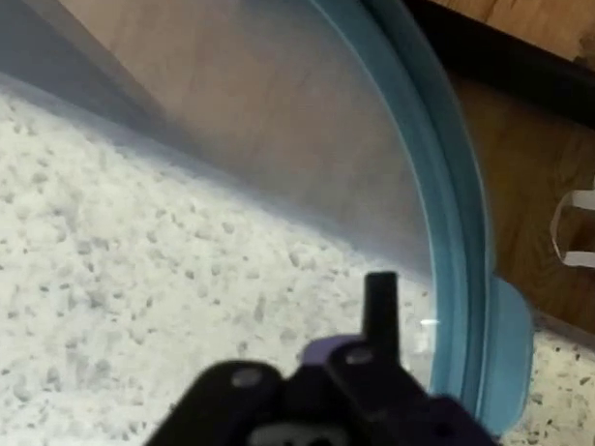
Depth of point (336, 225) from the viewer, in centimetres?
It's 21.6 cm away.
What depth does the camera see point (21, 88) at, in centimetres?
About 22.1 cm from the camera.
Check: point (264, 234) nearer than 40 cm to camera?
yes
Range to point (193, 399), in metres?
About 0.112 m.
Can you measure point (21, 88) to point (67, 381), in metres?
Around 0.086 m.
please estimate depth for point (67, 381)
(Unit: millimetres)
215 mm.
